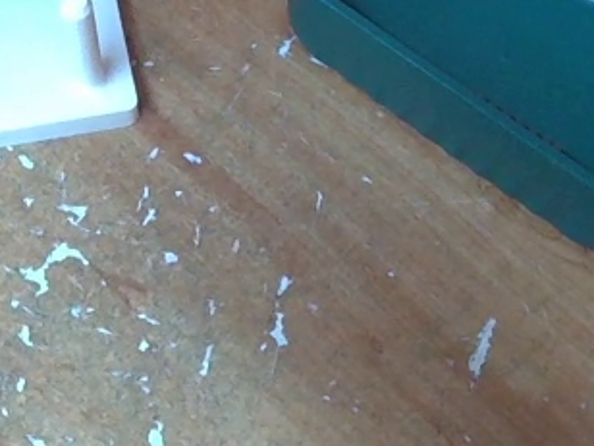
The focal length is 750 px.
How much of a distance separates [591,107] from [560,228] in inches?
3.17

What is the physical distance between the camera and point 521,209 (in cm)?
36.6

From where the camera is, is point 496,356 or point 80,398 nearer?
point 80,398

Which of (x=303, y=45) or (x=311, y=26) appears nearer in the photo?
(x=311, y=26)

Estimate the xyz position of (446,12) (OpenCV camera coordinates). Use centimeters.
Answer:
(8.1, -11.4, 39.9)

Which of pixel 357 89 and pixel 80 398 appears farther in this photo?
pixel 357 89

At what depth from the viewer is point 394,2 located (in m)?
0.397

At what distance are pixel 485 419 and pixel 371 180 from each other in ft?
0.379

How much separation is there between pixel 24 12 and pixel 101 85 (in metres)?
0.058

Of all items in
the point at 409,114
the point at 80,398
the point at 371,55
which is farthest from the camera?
the point at 409,114

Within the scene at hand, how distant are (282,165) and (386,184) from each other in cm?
5.1

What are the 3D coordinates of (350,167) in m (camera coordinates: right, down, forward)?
(0.025, -0.028, 0.362)

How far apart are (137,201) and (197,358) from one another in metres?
0.075

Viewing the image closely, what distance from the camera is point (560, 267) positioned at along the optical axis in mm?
358

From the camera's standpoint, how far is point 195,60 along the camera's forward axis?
1.218 feet

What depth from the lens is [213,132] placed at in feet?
1.177

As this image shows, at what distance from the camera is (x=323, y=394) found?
323mm

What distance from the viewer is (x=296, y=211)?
0.350 m

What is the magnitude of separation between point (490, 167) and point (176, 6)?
17.9 centimetres

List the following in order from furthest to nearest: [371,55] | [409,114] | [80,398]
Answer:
1. [409,114]
2. [371,55]
3. [80,398]

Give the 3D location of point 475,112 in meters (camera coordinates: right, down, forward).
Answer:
(0.074, -0.046, 0.311)

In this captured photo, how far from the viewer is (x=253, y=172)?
35.4cm

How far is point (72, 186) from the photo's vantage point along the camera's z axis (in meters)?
0.339
